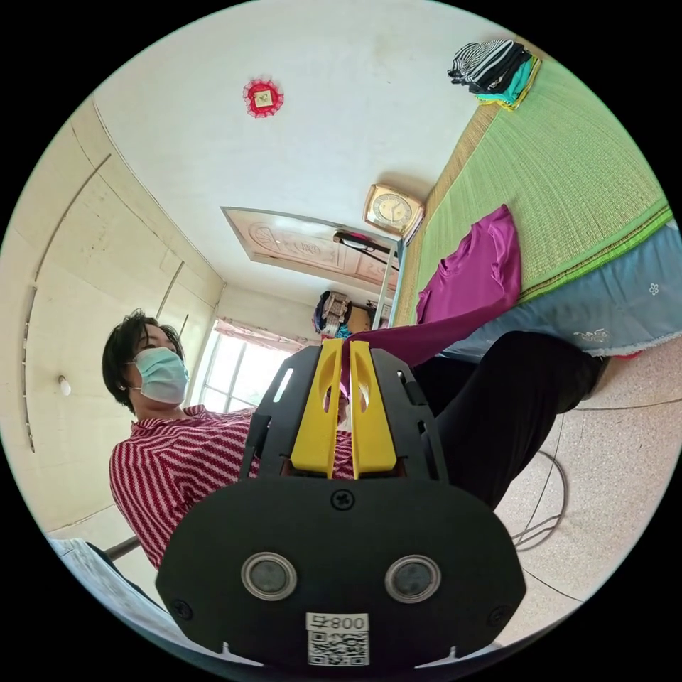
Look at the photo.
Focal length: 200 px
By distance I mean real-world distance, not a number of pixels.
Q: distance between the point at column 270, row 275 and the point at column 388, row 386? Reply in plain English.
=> roughly 2.31m
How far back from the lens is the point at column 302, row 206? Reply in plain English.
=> Close to 1.03m.
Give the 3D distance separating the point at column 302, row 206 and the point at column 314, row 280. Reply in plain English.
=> They're about 0.95m apart.
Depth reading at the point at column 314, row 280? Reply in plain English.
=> Depth: 1.96m.
